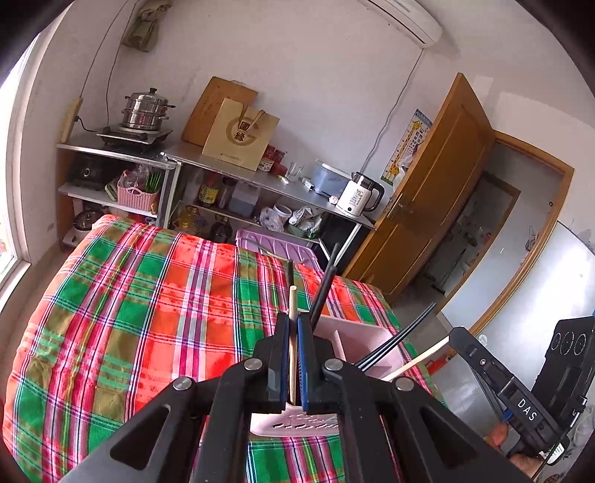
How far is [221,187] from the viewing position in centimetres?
128.4

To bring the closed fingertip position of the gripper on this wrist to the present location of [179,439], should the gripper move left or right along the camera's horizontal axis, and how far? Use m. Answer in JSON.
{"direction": "left", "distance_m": 0.033}

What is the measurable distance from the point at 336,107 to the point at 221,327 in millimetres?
1485

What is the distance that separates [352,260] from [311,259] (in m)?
0.270

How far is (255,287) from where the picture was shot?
44.2cm

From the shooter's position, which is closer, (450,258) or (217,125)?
(217,125)

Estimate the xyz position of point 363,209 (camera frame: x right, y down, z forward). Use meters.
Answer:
(0.383, -0.285, 1.225)

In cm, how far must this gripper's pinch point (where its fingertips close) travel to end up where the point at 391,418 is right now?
8.1

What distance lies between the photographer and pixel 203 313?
1.095 feet

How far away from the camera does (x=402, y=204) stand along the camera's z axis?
126.2 centimetres

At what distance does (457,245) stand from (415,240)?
97.90 inches

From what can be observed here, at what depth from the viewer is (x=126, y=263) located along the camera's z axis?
321 mm

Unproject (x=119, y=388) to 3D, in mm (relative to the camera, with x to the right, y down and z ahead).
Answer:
(-201, 148, 173)

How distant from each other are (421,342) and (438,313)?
2.973ft

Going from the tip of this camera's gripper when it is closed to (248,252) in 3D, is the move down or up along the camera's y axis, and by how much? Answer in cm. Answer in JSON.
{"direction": "up", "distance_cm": 5.1}

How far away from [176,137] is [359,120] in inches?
47.41

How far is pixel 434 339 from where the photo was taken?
6.787 ft

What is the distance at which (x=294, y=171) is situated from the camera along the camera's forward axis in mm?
1352

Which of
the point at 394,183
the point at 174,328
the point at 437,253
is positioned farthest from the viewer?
the point at 437,253

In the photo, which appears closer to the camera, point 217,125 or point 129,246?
point 129,246

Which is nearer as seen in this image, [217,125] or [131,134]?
[131,134]

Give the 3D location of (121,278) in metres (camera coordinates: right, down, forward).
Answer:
(-0.283, 0.030, 0.293)

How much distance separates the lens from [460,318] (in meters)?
2.245

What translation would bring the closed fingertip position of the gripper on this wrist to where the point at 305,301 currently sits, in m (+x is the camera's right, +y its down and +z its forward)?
(0.023, 0.053, 0.343)

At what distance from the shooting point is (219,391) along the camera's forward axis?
6.3 centimetres

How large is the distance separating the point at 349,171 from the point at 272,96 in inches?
30.13

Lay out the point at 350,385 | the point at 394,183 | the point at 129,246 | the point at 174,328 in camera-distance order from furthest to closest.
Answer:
the point at 394,183
the point at 129,246
the point at 174,328
the point at 350,385
